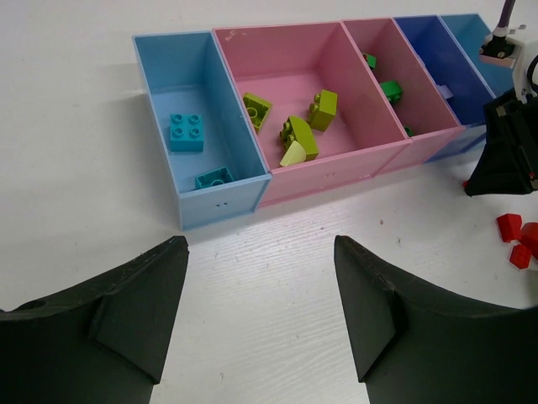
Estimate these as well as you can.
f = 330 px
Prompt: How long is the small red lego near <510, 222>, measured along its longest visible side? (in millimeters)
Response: It's about 33 mm long.

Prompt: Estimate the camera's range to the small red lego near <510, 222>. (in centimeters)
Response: 38.1 cm.

